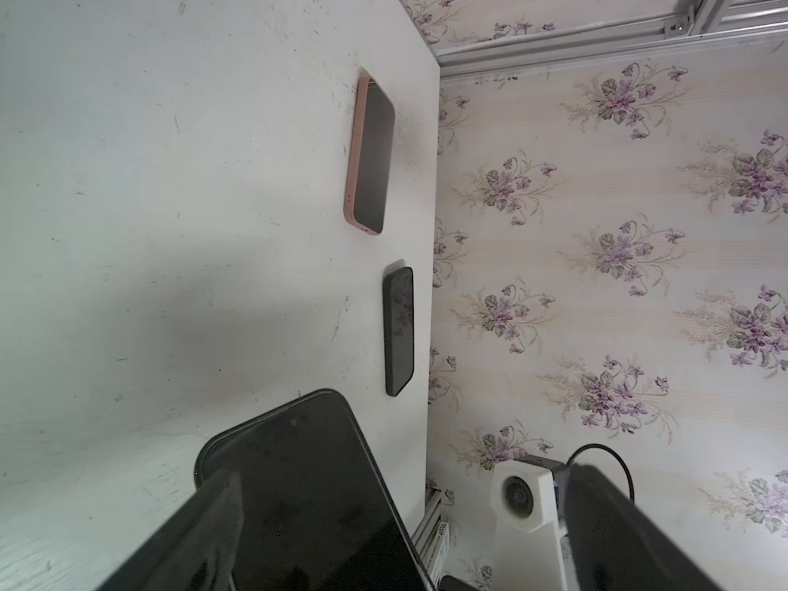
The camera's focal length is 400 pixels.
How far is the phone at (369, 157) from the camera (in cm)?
41.7
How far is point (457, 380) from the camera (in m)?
0.754
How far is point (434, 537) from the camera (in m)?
0.702
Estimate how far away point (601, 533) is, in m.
0.080
